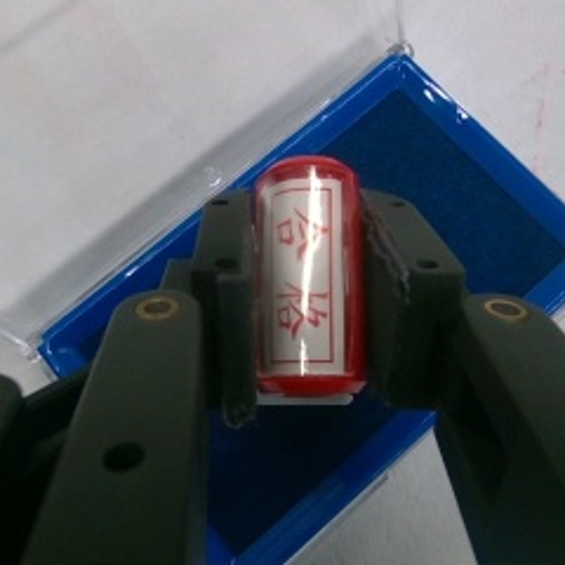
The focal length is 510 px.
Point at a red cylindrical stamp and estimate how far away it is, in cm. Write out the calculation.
Pixel: (307, 198)
Endpoints: (309, 156), (309, 396)
Apparent size = 396 − 156 = 240 px
Physical size ≈ 4.8 cm
Depth = focal length × physical size ÷ apparent size = 510 × 4.8 ÷ 240 = 10.2 cm
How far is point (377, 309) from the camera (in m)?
0.10
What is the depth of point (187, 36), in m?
0.17
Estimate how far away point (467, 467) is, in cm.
7.6
